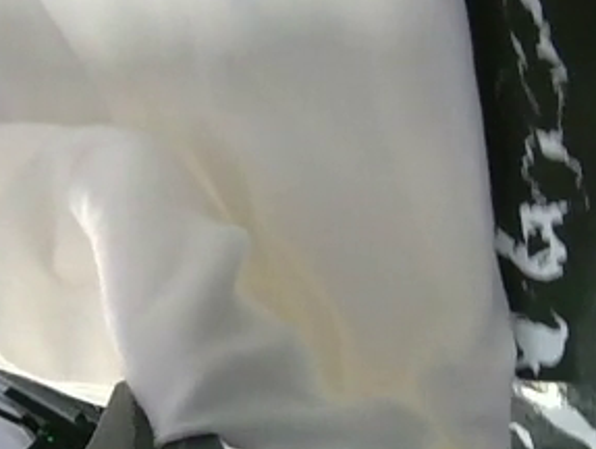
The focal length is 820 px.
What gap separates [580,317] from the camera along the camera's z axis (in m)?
0.191

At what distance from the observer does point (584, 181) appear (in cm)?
16.5

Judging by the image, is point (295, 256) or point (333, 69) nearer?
point (333, 69)

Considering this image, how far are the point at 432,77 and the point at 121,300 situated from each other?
7.3 cm

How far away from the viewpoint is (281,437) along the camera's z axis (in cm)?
13.0

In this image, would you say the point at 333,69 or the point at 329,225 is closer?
the point at 333,69

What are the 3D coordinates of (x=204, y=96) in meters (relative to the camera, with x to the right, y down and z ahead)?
(-0.024, -0.032, 0.207)

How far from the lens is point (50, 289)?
0.179 meters

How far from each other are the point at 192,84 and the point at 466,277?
0.268ft

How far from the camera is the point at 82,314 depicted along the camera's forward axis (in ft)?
0.569

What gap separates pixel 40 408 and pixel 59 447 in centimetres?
6.0

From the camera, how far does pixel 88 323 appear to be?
17.2 cm

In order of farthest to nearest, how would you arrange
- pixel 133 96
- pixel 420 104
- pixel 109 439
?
1. pixel 133 96
2. pixel 420 104
3. pixel 109 439

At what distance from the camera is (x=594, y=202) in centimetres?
16.8

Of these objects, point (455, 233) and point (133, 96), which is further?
point (133, 96)

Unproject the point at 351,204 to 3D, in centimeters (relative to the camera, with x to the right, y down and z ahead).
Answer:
(1.2, -0.4, 19.4)

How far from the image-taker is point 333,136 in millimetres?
187

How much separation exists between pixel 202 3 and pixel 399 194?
0.201ft

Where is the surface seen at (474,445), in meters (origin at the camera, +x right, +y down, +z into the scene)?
(0.039, 0.050, 0.188)

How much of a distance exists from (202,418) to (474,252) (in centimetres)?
8.6

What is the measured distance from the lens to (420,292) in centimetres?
19.2

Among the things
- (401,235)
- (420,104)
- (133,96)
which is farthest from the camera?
(133,96)

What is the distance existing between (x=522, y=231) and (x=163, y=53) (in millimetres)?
96
